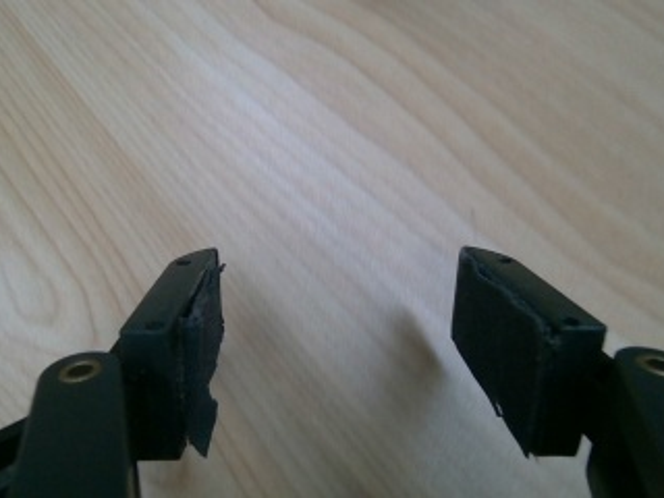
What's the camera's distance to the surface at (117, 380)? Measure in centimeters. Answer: About 6 centimeters.
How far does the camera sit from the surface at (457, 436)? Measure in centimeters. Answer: About 11 centimeters.
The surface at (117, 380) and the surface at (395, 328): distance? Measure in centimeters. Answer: About 7 centimeters.
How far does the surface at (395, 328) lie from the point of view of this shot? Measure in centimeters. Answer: About 12 centimeters.
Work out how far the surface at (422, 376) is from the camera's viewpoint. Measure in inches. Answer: About 5 inches.
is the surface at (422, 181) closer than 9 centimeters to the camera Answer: No.
